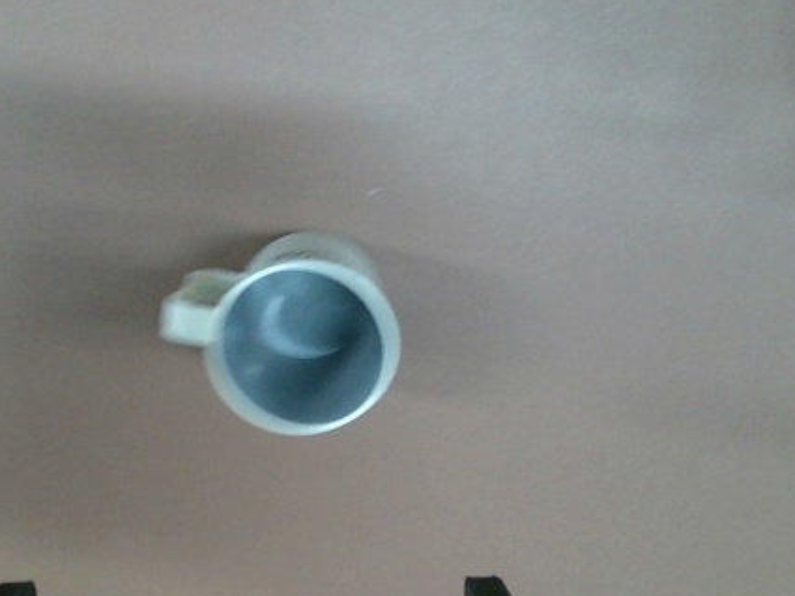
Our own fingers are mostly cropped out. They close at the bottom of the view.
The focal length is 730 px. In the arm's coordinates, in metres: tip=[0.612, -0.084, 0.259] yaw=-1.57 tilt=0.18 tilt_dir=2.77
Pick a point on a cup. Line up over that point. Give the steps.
Cup: pixel (294, 331)
Where the gripper would land: (308, 300)
Gap right in the image ≈ -0.009 m
Gap up in the image ≈ -0.020 m
Image right, in the arm's axes = (cos(yaw), sin(yaw)) = (cos(-1.57), sin(-1.57)) = (0.001, -1.000)
Image up, in the arm's axes = (-sin(yaw), cos(yaw)) = (1.000, 0.001)
Move = gap right × image right + gap up × image up = -0.009 × (0.001, -1.000) + (-0.020) × (1.000, 0.001) = (-0.020, 0.009) m
New position = tip + move = (0.612, -0.084) + (-0.020, 0.009) = (0.592, -0.075) m
Distance to move = √((-0.020)² + 0.009²) = 0.022 m
Lined up to begin with (within 0.02 m)? 0.022 ≥ 0.02, so no
